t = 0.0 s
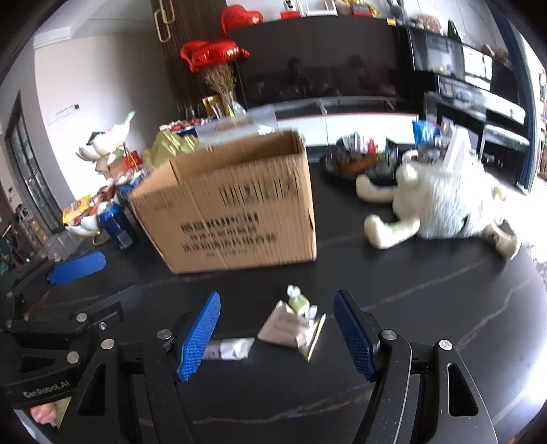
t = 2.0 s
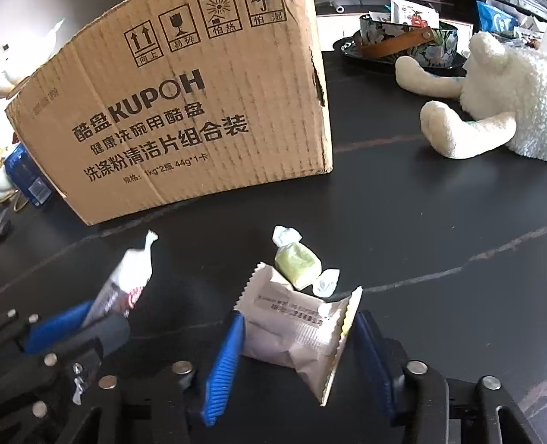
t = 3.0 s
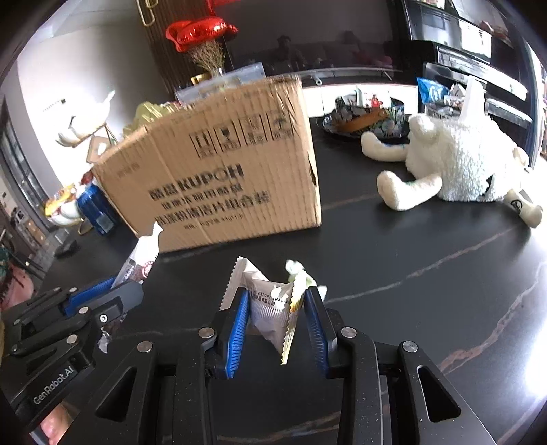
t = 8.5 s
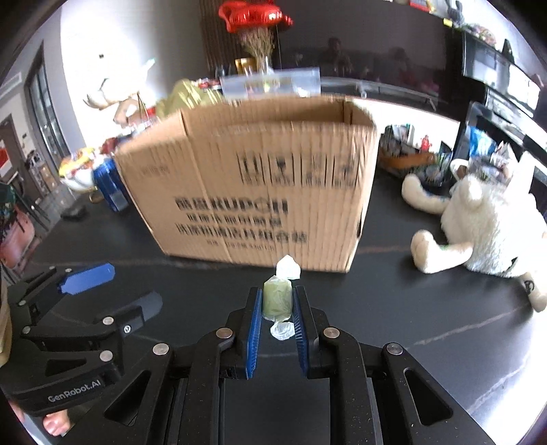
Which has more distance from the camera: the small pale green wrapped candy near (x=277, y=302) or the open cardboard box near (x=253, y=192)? the open cardboard box
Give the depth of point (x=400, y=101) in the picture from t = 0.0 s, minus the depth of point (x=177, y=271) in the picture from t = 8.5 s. 93.6cm
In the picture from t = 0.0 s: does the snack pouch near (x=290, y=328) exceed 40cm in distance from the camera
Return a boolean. false
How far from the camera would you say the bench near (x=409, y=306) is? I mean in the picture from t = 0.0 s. approximately 20.5cm
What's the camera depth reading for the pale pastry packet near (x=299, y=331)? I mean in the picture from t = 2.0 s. approximately 9.6cm
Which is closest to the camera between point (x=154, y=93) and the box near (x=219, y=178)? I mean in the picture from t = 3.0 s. the box near (x=219, y=178)
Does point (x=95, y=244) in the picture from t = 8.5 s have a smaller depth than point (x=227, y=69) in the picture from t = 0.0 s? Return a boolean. true
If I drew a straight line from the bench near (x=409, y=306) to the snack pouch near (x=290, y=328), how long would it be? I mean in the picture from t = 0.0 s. approximately 14.6cm
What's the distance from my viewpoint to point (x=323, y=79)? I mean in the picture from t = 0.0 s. approximately 118.1cm
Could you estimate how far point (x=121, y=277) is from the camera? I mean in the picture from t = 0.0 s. approximately 33.6cm
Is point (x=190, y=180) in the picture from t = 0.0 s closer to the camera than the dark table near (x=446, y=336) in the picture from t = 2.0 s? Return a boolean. false
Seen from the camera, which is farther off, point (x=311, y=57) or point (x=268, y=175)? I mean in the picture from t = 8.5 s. point (x=311, y=57)
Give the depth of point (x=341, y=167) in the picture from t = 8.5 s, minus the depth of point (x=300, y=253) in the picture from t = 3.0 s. -8.9cm
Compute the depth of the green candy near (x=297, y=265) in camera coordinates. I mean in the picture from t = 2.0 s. approximately 13.4cm
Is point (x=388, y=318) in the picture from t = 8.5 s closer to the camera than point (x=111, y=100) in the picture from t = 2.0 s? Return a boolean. false
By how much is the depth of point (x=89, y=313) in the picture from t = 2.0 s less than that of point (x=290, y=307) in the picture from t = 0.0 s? 12.5cm
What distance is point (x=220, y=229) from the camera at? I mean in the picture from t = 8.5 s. approximately 19.2cm
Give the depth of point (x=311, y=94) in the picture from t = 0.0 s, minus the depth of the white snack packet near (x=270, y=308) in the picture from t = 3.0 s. 116.9cm
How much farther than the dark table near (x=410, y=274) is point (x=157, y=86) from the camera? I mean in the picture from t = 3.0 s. approximately 213.4cm
